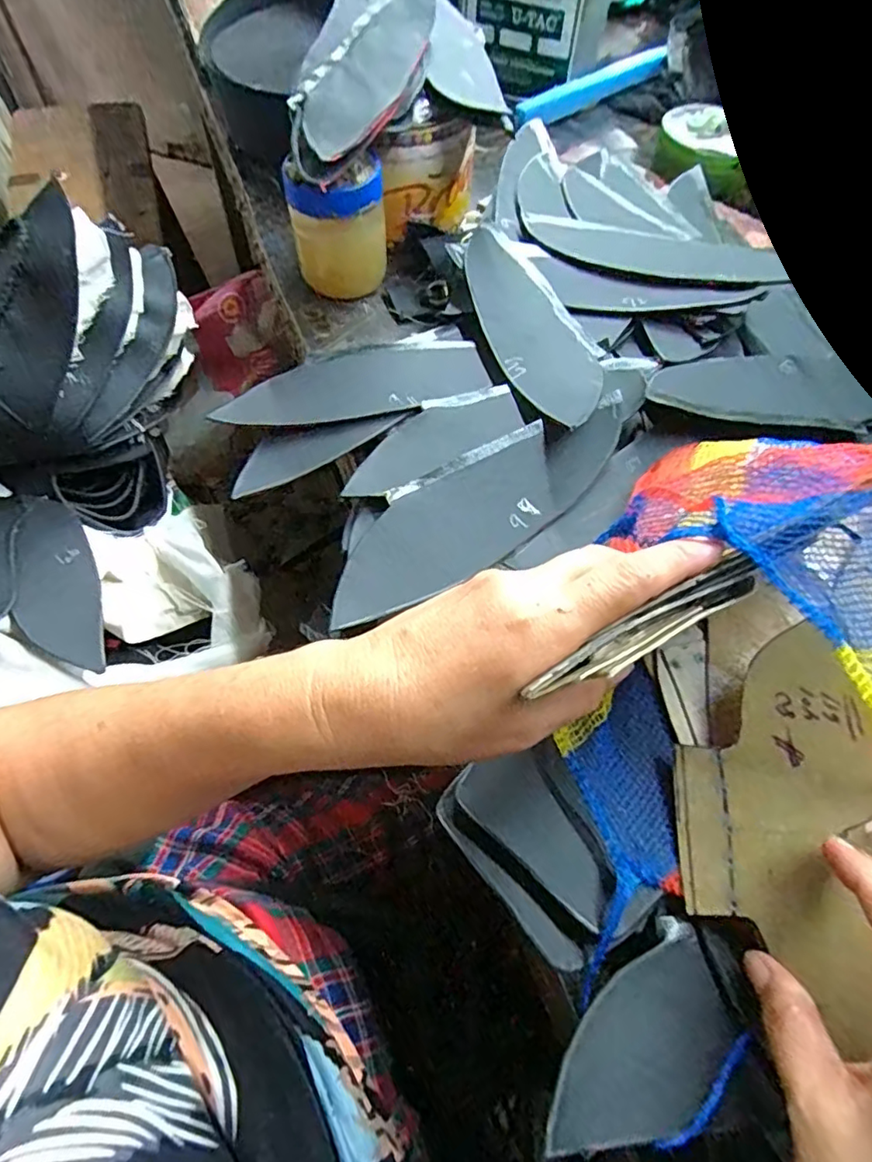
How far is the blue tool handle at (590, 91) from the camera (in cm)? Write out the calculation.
Edges: (514, 122), (667, 58)
Actual size: about 19.5 cm
Size in pixels = sqrt((667 - 514)^2 + (122 - 58)^2) = 166 px
Focal length: about 580 px
Distance from the camera = focal length * actual size / size in pixels = 580 * 19.5 / 166 = 68.1 cm
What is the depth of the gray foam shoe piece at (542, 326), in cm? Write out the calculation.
Edges: (465, 248), (594, 411)
Actual size: about 15.0 cm
Size in pixels = sqrt((594 - 465)^2 + (411 - 248)^2) = 208 px
Distance from the camera = focal length * actual size / size in pixels = 580 * 15.0 / 208 = 41.8 cm
